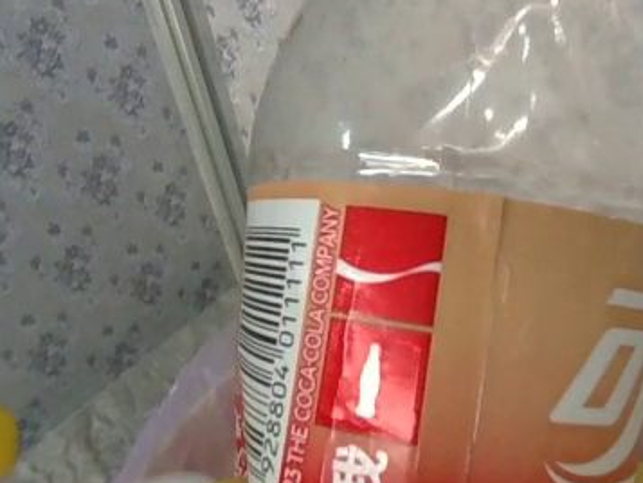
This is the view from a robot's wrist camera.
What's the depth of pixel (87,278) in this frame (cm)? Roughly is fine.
71cm
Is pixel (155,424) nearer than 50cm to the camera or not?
yes
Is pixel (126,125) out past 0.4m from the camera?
yes
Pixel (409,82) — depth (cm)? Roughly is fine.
7cm
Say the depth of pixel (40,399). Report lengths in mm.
715mm
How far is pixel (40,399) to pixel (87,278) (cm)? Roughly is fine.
12cm
